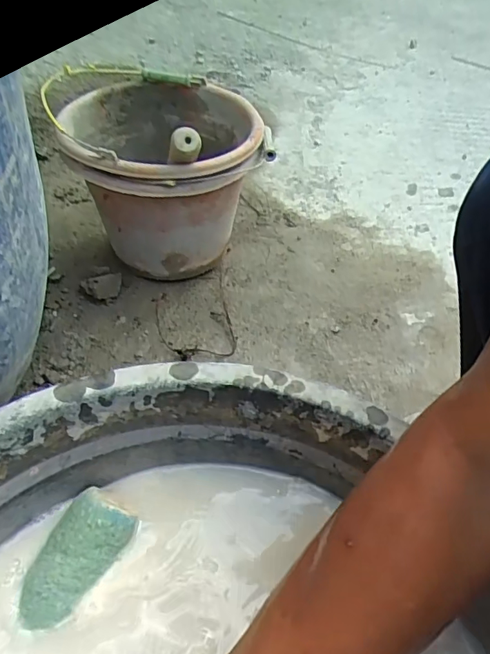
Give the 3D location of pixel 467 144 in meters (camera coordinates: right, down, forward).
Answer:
(0.492, -0.402, 1.116)

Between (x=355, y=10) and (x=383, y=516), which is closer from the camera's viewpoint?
(x=383, y=516)

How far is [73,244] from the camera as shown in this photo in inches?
35.25

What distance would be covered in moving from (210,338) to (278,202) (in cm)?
38.3

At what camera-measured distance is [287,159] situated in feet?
3.650

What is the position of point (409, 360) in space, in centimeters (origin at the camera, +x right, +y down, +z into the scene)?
(24.0, 4.9, 73.8)

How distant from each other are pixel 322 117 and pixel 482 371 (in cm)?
118.4

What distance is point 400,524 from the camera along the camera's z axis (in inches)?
10.53

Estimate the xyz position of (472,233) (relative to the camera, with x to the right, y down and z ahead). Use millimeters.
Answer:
(147, -60, 326)

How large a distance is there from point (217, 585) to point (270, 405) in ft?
0.495

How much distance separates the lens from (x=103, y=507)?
42.0 cm

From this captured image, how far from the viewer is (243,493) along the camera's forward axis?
45.6cm

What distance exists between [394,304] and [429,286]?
77 mm

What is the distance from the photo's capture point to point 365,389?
0.705 metres

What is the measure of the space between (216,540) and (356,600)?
182 mm

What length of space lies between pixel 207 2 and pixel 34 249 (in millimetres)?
2226

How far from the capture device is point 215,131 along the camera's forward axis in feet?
2.874

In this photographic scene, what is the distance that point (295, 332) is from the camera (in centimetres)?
76.8

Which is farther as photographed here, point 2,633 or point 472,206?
point 2,633

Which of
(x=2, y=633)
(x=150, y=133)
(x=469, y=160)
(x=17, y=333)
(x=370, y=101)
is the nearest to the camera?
(x=2, y=633)

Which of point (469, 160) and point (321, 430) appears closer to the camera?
point (321, 430)

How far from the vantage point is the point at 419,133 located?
1157 millimetres

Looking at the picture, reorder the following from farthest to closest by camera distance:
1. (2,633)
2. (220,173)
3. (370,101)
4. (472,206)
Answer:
1. (370,101)
2. (220,173)
3. (2,633)
4. (472,206)
